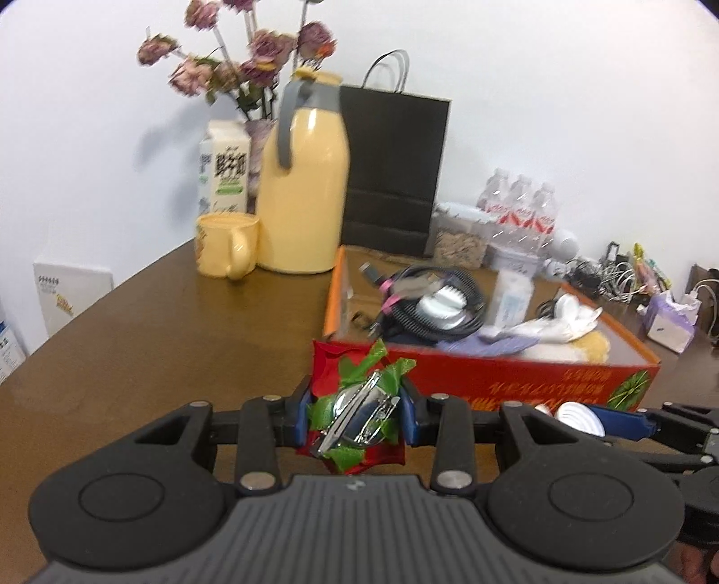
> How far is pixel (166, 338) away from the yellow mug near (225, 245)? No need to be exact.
~7 inches
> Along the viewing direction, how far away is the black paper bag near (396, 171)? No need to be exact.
~23 inches
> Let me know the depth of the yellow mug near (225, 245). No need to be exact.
~17 inches
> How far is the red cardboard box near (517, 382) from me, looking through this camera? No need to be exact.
~9 inches
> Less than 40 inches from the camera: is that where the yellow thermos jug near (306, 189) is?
yep
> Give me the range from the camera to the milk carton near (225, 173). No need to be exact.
~20 inches
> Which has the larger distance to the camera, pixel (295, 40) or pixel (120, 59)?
pixel (120, 59)
